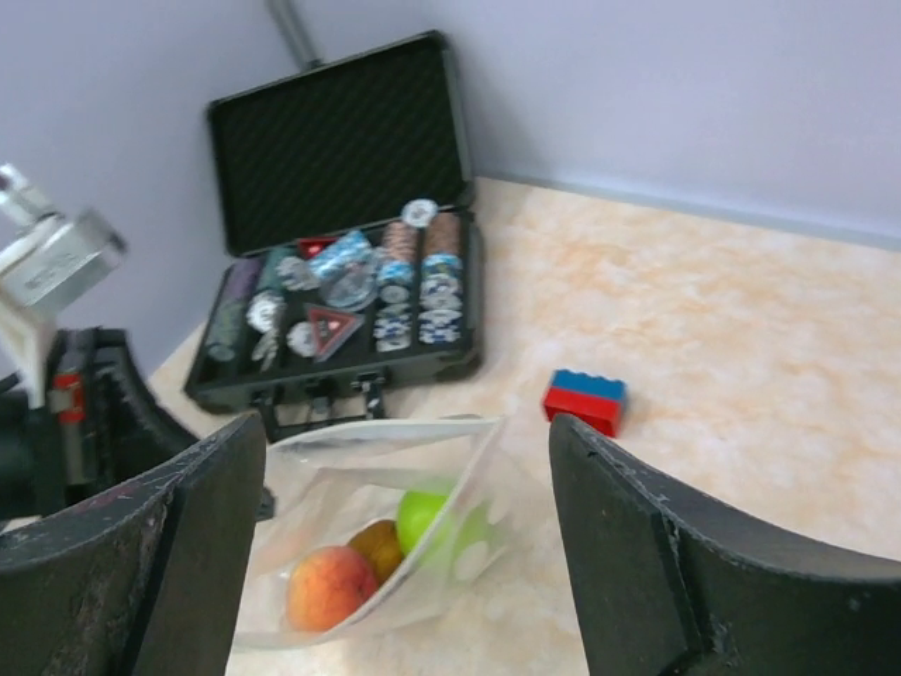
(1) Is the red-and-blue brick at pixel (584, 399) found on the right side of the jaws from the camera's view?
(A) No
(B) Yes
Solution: B
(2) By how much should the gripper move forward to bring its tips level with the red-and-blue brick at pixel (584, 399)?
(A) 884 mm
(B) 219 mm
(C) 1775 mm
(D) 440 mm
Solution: B
